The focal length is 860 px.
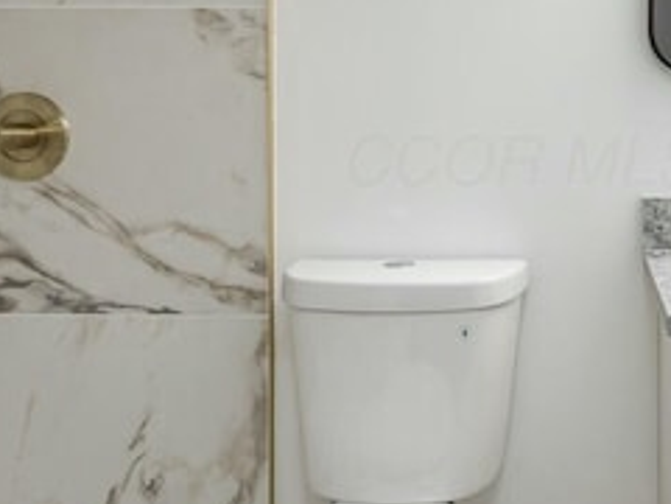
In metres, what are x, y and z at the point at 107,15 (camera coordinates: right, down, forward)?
(-0.43, -0.46, 1.76)

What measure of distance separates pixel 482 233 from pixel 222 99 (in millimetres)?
567

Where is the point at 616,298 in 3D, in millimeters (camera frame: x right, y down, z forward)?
(548, 92, 1632)

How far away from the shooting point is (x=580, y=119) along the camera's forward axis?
63.1 inches

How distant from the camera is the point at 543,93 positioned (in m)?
1.61

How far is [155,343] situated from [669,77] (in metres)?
1.13

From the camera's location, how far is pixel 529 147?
5.36 ft

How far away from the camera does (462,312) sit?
4.93 feet

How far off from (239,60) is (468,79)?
445 millimetres

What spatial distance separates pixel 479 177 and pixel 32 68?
2.92 ft

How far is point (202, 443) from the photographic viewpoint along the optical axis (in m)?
1.83

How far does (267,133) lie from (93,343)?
53cm

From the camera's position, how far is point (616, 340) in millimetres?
1641

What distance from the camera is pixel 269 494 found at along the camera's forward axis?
1.82 m

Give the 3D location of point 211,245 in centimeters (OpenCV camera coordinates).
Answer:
(-23, -2, 179)

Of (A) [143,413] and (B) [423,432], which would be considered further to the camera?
(A) [143,413]

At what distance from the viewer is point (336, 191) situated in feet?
5.66

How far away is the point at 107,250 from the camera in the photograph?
183cm

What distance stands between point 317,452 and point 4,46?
3.23 feet
